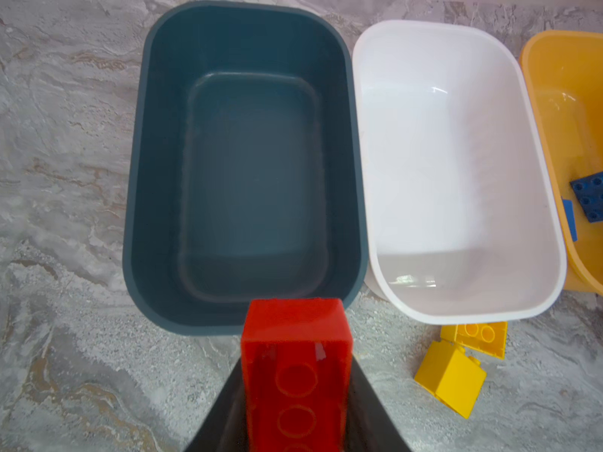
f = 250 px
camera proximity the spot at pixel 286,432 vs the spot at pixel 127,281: spot at pixel 286,432
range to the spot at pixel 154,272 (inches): 7.3
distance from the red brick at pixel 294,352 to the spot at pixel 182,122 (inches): 9.4
